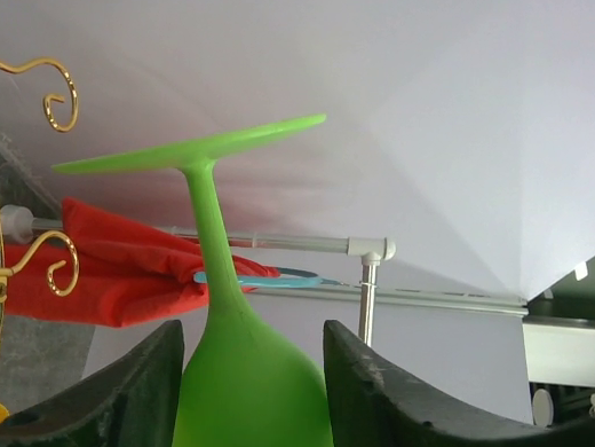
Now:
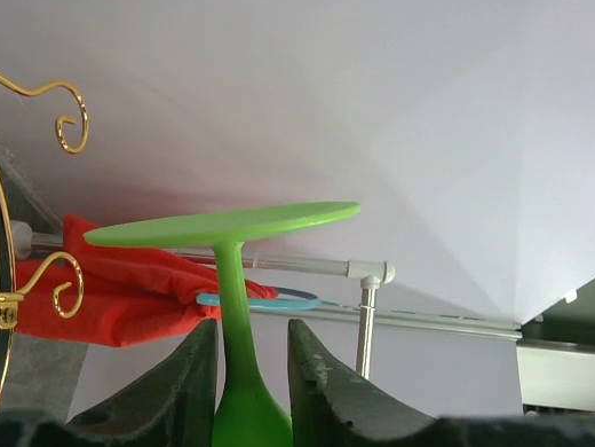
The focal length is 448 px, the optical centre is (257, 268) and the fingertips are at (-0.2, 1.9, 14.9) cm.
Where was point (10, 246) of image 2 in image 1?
out of view
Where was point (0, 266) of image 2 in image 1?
out of view
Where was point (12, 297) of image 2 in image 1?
[0, 272]
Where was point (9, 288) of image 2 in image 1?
out of view
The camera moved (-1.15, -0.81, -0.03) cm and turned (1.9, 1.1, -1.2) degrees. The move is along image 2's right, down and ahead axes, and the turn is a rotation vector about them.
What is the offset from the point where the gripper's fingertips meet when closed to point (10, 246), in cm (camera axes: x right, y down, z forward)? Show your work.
In image 1: out of view, so can't triangulate
Depth ≈ 23.0 cm
Right of the camera = (x - centre x) · depth / focal length = (10 - 257) · 23.0 / 448 = -12.7 cm
Down from the camera = (y - centre y) · depth / focal length = (246 - 268) · 23.0 / 448 = -1.1 cm
From the fingertips = (right, down, depth) - fingertips = (-12.7, -1.1, 23.0) - (-0.2, 1.9, 14.9) = (-12.5, -3.0, 8.1) cm
Is that point where the fingertips would close? no
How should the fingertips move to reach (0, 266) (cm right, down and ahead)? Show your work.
In image 1: out of view, so can't triangulate
Depth ≈ 21.9 cm
Right of the camera = (x - centre x) · depth / focal length = (0 - 257) · 21.9 / 448 = -12.6 cm
Down from the camera = (y - centre y) · depth / focal length = (266 - 268) · 21.9 / 448 = -0.1 cm
From the fingertips = (right, down, depth) - fingertips = (-12.6, -0.1, 21.9) - (-0.2, 1.9, 14.9) = (-12.4, -2.0, 7.0) cm
Is that point where the fingertips would close? no
